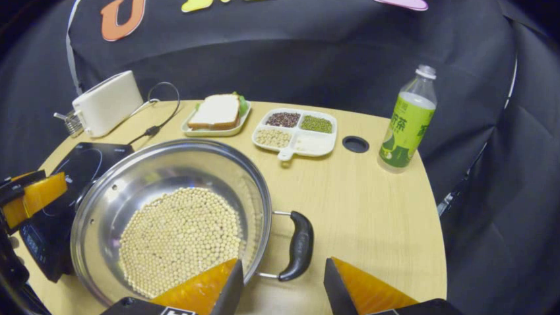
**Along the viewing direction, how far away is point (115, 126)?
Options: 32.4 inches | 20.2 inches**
20.2 inches

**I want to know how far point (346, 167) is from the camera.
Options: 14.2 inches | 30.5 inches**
14.2 inches

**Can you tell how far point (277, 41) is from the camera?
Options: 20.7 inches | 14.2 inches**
20.7 inches

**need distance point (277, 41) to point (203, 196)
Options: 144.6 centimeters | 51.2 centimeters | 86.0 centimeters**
51.2 centimeters

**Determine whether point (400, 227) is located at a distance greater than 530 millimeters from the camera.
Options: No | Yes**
No

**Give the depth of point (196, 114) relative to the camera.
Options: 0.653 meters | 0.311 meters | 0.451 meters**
0.451 meters

